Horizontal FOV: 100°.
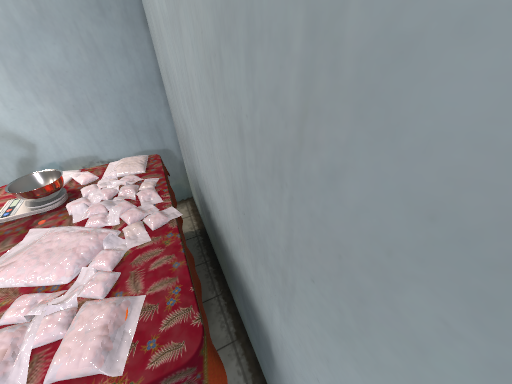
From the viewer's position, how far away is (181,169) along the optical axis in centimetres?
212.9

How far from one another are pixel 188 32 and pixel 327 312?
26.69 inches

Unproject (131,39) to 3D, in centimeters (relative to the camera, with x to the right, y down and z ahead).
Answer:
(-86.5, -105.9, 148.2)

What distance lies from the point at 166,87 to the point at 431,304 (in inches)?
71.15

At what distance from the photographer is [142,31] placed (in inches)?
58.48

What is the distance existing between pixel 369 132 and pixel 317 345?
355 mm

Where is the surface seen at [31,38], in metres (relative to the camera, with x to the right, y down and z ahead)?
(-1.356, -0.927, 1.289)

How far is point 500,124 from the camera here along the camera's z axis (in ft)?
0.310

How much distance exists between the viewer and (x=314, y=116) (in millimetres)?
203

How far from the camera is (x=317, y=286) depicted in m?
0.293

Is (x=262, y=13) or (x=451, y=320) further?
(x=262, y=13)

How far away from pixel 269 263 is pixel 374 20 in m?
0.427

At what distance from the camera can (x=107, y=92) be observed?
5.163ft

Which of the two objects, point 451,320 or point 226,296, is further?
point 226,296

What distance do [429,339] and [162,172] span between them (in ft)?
4.198

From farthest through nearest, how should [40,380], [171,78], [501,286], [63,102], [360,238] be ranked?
1. [63,102]
2. [171,78]
3. [40,380]
4. [360,238]
5. [501,286]

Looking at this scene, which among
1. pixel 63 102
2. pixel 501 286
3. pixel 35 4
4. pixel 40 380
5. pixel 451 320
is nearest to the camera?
pixel 501 286

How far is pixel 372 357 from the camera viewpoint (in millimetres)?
226

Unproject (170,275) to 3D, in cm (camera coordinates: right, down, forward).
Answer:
(-27.3, 26.7, 68.2)

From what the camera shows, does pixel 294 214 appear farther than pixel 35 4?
No

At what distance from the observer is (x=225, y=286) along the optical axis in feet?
4.879

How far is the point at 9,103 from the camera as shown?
1.388m

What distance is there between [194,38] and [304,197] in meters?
0.492
